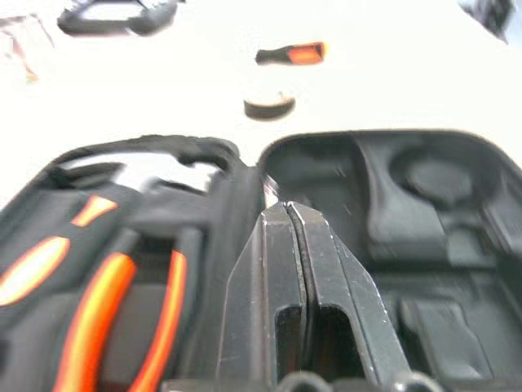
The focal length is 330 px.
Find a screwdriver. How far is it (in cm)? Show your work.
Pixel: (307, 53)
Edges: (255, 60), (325, 51)
Span in pixels = sqrt((325 - 255)^2 + (60 - 51)^2) = 71 px
Real span ≈ 8.1 cm
Depth = focal length * real span / span in pixels = 330 * 8.1 / 71 = 37.6 cm
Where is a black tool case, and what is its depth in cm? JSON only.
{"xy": [409, 291], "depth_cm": 14.2}
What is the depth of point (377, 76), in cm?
32.3
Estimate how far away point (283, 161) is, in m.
0.208
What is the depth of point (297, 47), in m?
0.364
